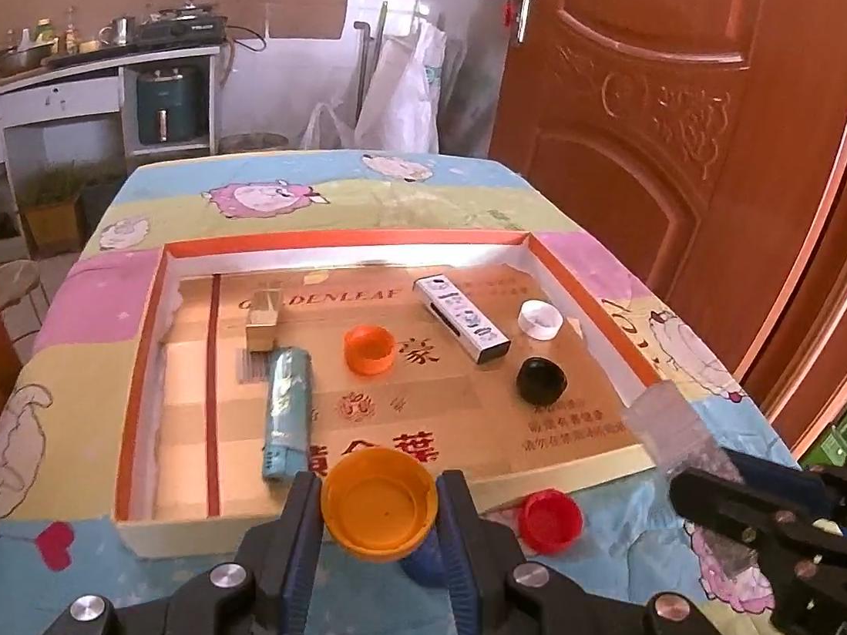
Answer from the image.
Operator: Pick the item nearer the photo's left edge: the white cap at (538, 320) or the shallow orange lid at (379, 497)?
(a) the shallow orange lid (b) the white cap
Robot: (a) the shallow orange lid
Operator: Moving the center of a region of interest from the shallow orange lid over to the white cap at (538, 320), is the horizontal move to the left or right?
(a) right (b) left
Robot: (a) right
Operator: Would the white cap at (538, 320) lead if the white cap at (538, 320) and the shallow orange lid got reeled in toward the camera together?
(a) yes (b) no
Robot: (b) no
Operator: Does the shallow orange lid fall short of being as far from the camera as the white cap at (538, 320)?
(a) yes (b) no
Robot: (a) yes
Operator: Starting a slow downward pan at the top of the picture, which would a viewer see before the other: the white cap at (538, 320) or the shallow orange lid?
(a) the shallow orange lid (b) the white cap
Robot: (b) the white cap
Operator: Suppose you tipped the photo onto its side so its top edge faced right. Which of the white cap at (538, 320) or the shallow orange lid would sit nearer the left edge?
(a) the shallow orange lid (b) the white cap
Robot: (a) the shallow orange lid
